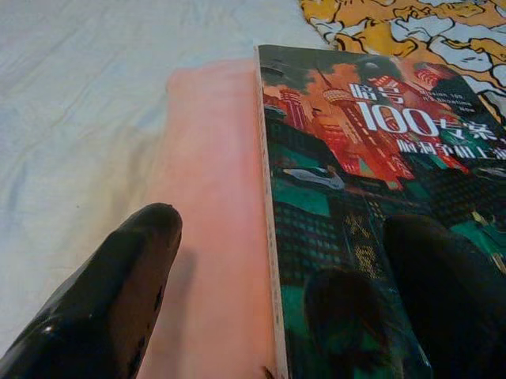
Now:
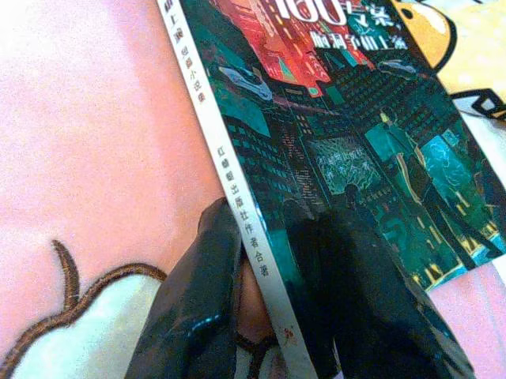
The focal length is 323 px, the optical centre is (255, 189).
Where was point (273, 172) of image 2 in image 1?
moved
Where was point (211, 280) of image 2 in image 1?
on the gripper
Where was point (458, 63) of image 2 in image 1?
out of view
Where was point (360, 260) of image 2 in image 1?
on the gripper
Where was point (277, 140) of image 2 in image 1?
moved
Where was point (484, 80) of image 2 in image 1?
out of view
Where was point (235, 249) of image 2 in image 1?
on the gripper
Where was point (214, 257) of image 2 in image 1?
on the gripper
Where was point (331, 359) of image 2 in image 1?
out of view
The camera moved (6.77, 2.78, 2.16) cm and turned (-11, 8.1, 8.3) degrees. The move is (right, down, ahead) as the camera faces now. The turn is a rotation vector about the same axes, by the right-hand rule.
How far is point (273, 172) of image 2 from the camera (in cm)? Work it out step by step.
Match in image 1: it moved, so can't triangulate
Depth by eye ≈ 9.7 cm
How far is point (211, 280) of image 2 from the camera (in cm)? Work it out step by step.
Match in image 1: it moves with the camera, so can't triangulate
Depth by eye ≈ 6.3 cm
